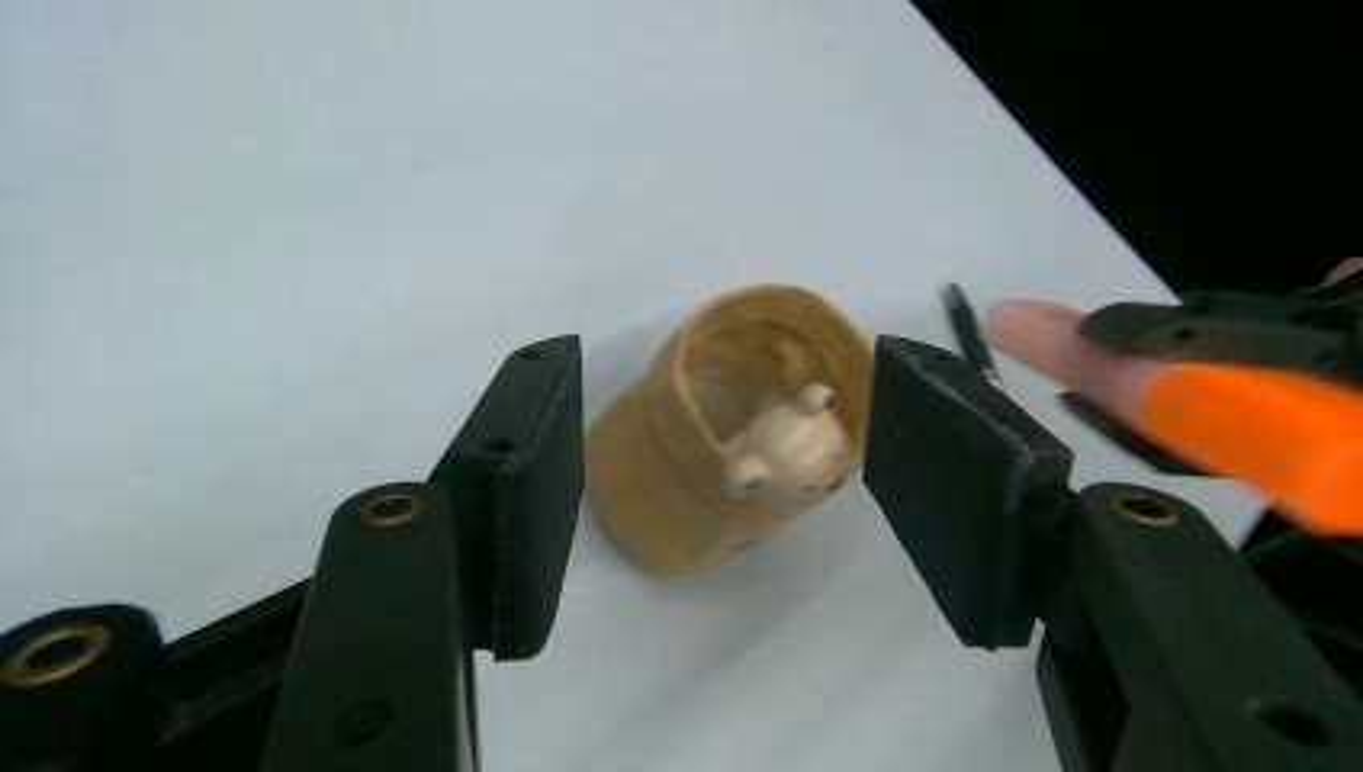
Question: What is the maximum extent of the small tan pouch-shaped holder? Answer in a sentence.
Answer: The true length of the small tan pouch-shaped holder, not its pixel size, is 10.6 centimetres.

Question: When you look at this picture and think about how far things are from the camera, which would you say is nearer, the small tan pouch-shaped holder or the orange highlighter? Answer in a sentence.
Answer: In the depth comparison of the small tan pouch-shaped holder and the orange highlighter, the closer one is the orange highlighter.

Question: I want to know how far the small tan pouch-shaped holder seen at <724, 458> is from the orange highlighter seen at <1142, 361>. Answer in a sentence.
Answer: The direct distance between the small tan pouch-shaped holder seen at <724, 458> and the orange highlighter seen at <1142, 361> works out to 9.7 centimetres.

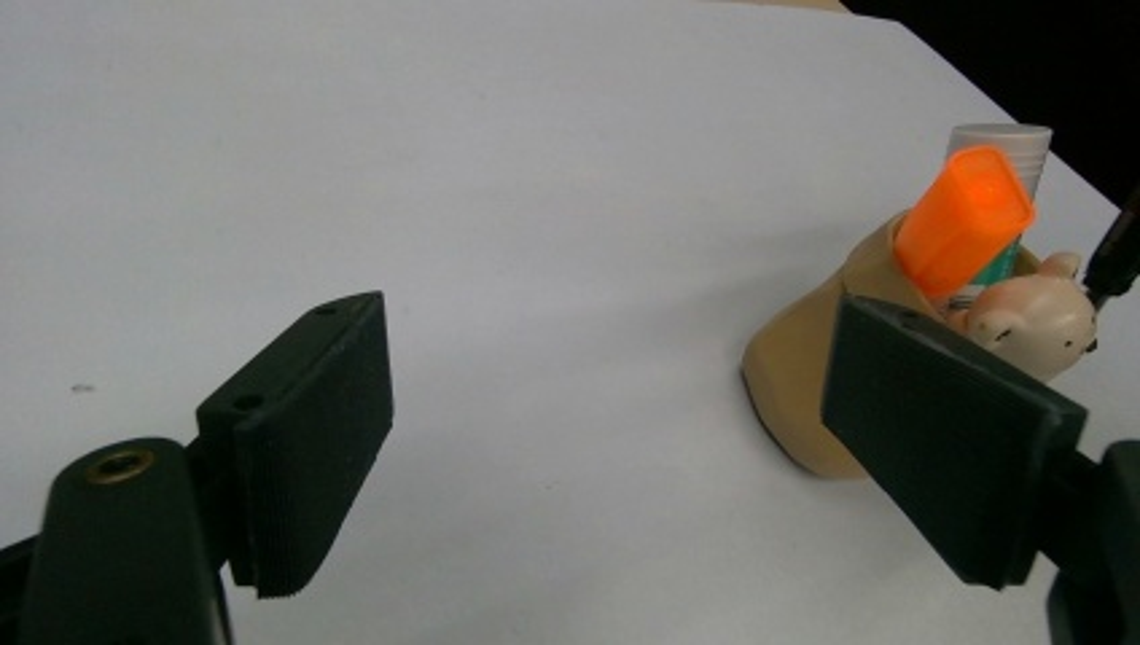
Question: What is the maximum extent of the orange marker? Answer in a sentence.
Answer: The true length of the orange marker, not its pixel size, is 3.8 centimetres.

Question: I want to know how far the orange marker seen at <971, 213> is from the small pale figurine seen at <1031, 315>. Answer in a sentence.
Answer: The direct distance between the orange marker seen at <971, 213> and the small pale figurine seen at <1031, 315> works out to 3.0 centimetres.

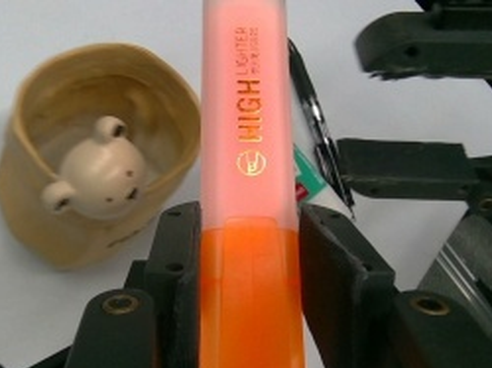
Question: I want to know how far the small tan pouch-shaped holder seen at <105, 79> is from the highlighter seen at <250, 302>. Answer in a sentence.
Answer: The direct distance between the small tan pouch-shaped holder seen at <105, 79> and the highlighter seen at <250, 302> works out to 14.2 centimetres.

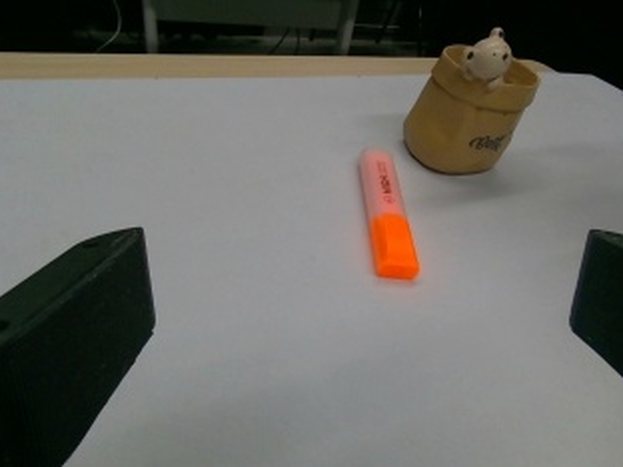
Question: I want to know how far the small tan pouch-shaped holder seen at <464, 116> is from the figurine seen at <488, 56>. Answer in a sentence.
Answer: The direct distance between the small tan pouch-shaped holder seen at <464, 116> and the figurine seen at <488, 56> works out to 4.5 centimetres.

